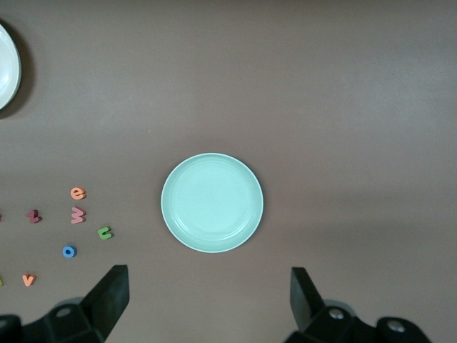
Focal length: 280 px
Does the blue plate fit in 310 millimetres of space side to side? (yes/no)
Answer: yes
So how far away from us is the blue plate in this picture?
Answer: 552 millimetres
